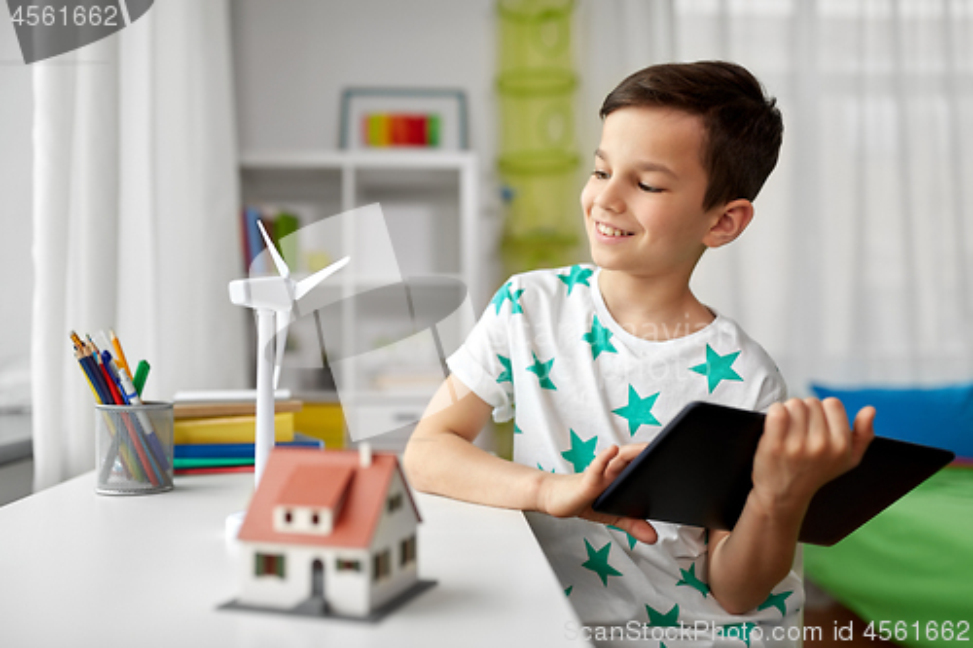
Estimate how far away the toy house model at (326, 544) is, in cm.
49.3
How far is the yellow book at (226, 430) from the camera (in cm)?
101.5
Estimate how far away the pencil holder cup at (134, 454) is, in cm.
86.5
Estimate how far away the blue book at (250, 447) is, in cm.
100.4
